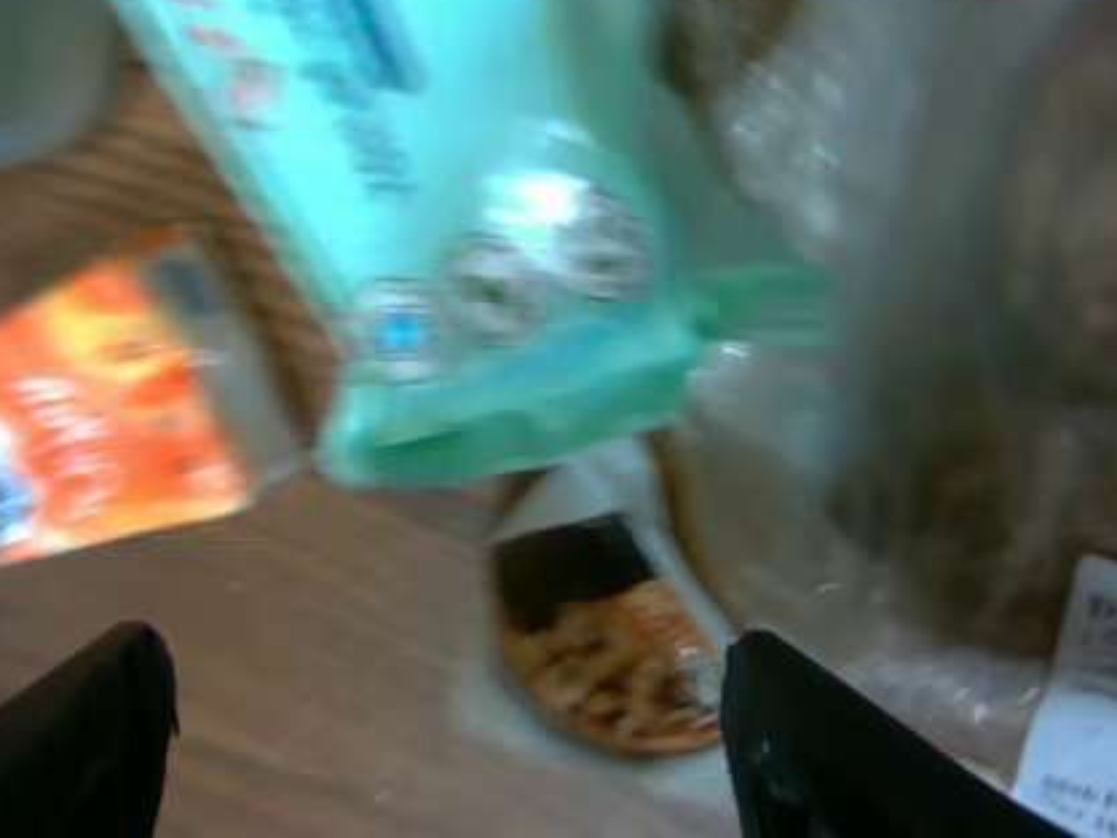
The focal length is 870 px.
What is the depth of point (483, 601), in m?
0.164
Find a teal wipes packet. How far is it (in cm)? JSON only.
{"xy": [397, 22], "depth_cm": 10.1}
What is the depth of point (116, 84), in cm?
16.5
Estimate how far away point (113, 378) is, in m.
0.152
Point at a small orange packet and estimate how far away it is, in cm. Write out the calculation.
Position in the image: (95, 408)
Opposite edges: (40, 295), (165, 526)
Size in pixels = √((165 − 40)² + (526 − 295)²) = 263 px
True size ≈ 4.8 cm
Depth = focal length × true size ÷ size in pixels = 870 × 4.8 ÷ 263 = 15.9 cm
